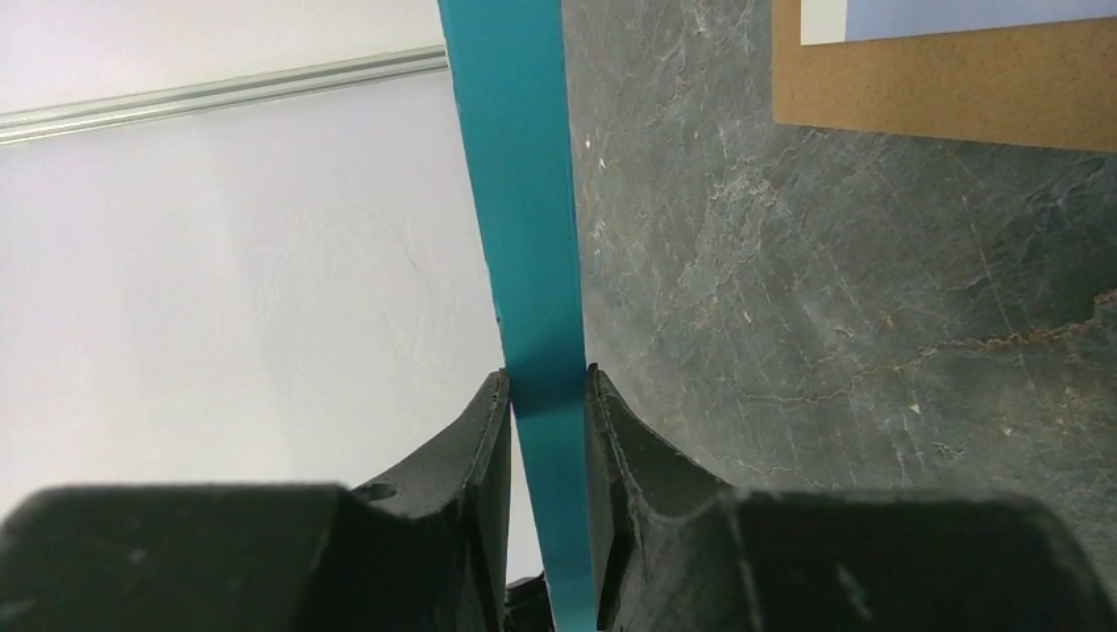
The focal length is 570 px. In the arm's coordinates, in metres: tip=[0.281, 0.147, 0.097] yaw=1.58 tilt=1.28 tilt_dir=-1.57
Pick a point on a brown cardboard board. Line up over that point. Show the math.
Brown cardboard board: at (1013, 86)
Spot straight below the gripper: (844, 307)
Error right in the picture ≈ 0.012 m
Error up in the picture ≈ 0.075 m
Picture right, in the arm's axes = (cos(yaw), sin(yaw)) = (cos(1.58), sin(1.58)) = (-0.009, 1.000)
Picture up, in the arm's axes = (-sin(yaw), cos(yaw)) = (-1.000, -0.009)
Move = error right * picture right + error up * picture up = 0.012 * (-0.009, 1.000) + 0.075 * (-1.000, -0.009) = (-0.075, 0.011) m
Goal = tip + move = (0.281, 0.147) + (-0.075, 0.011) = (0.206, 0.158) m
Distance to move = sqrt((-0.075)^2 + 0.011^2) = 0.076 m
Lined up to begin with (within 0.02 m)? 0.076 >= 0.02, so no
